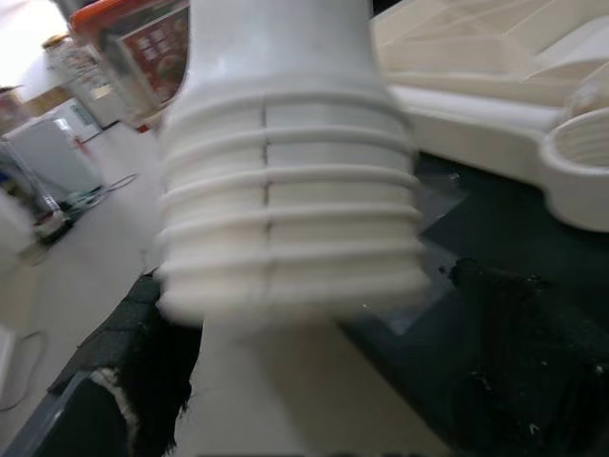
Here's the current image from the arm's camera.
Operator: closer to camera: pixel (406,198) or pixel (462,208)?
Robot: pixel (406,198)
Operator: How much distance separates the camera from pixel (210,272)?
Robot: 6.8 centimetres
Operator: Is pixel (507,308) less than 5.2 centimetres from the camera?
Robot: no
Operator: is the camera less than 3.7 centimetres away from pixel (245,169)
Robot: no
